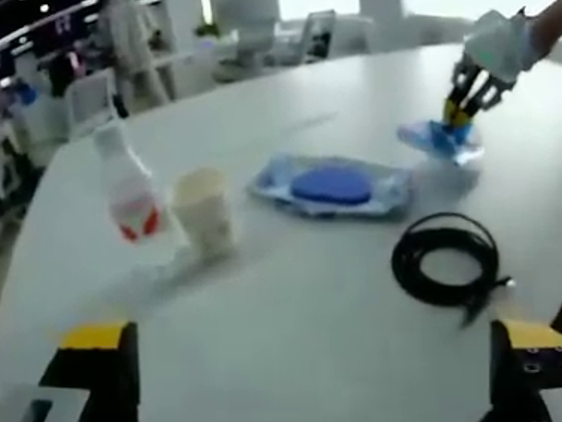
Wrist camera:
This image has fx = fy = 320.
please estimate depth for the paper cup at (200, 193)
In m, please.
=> The camera sees the paper cup at (200, 193) at a depth of 0.316 m.
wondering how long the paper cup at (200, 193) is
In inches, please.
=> The physical length of the paper cup at (200, 193) comes to roughly 4.0 in.
